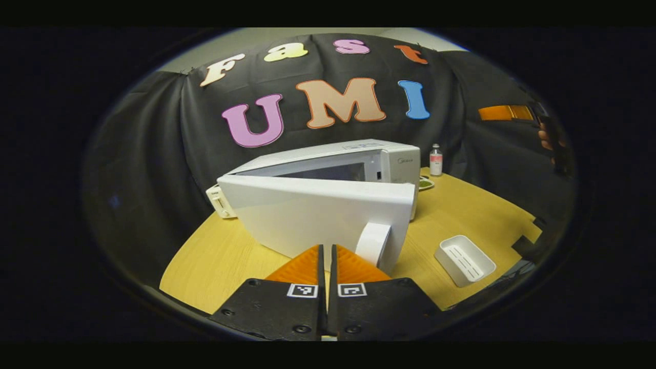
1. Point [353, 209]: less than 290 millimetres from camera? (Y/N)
Y.
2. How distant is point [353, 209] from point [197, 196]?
899 millimetres.
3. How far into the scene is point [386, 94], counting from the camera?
593 millimetres.
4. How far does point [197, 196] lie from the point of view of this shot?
672 millimetres.
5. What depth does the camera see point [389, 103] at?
612 millimetres.
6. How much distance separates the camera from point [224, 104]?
528 millimetres.
